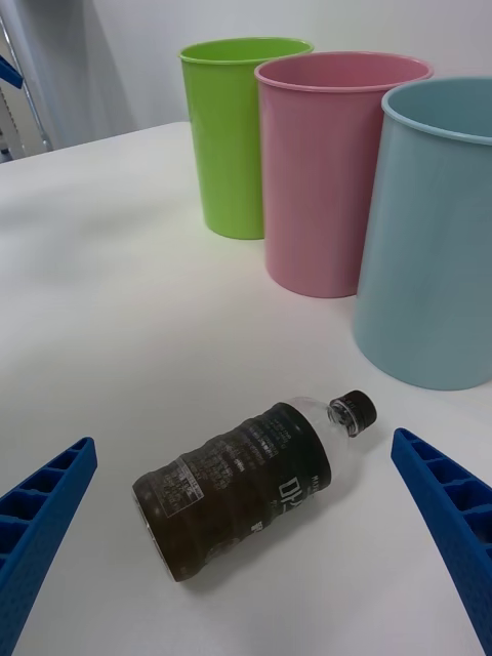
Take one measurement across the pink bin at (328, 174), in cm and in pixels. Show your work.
Physical size ≈ 27.1 cm
Opposite edges: (343, 52), (343, 296)
Apparent size = 296 − 52 = 244 px
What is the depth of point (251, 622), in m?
0.255
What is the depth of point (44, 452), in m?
0.354
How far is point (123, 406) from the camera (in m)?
0.386
